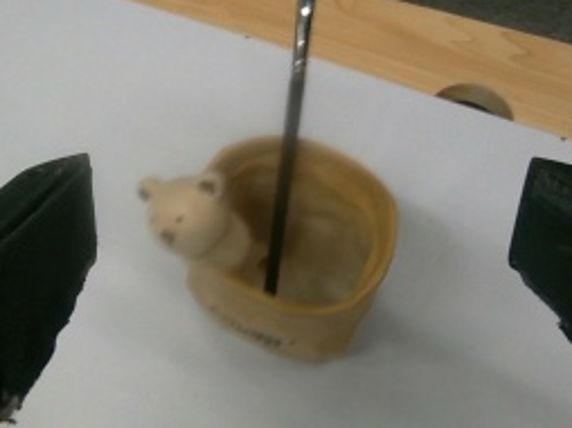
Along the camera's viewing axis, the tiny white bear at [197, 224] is 15.0 cm out.
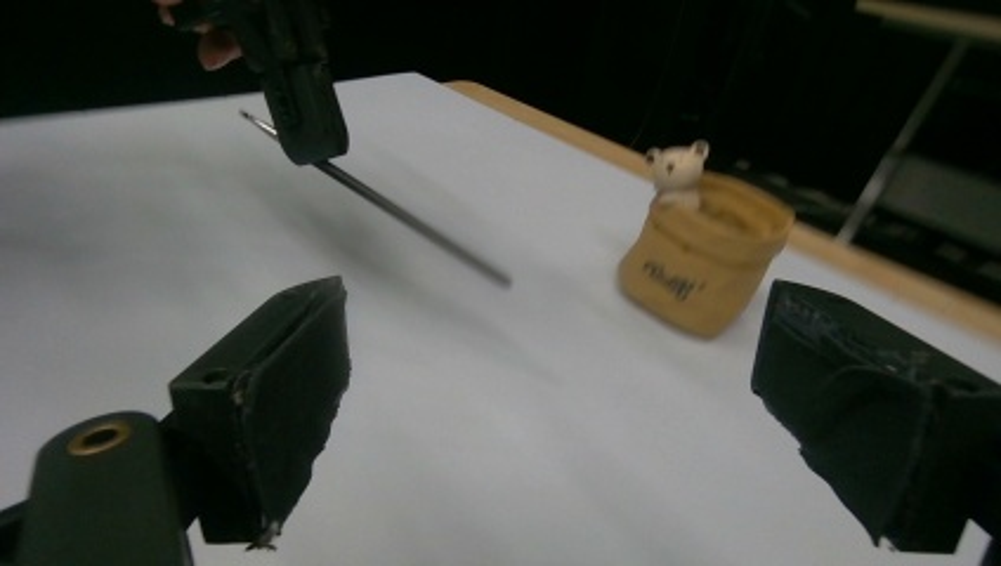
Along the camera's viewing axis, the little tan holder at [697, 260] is 28.7 cm out.
